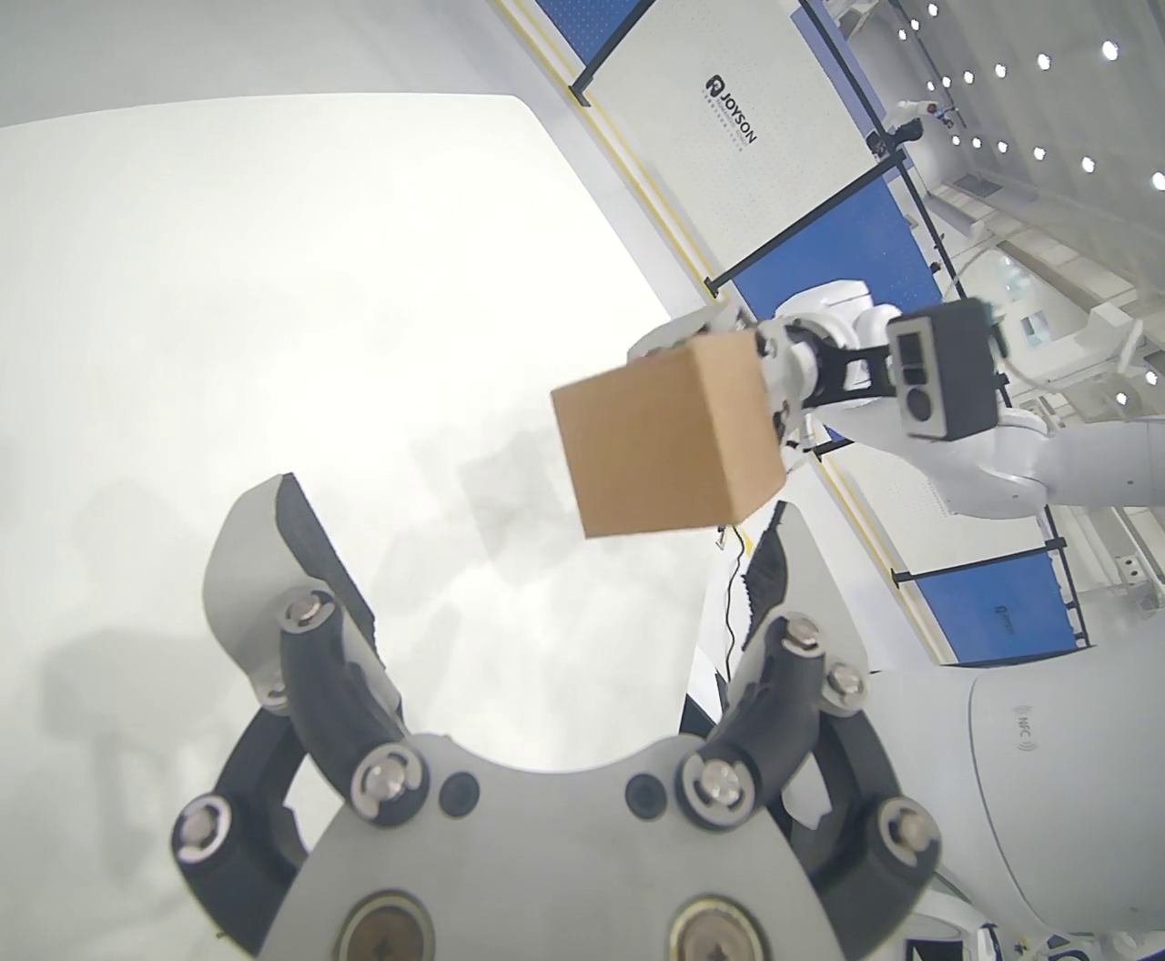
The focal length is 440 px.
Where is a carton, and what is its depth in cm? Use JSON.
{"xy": [670, 438], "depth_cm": 18.9}
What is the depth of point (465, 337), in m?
0.356
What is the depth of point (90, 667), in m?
0.154
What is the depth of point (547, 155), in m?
0.572
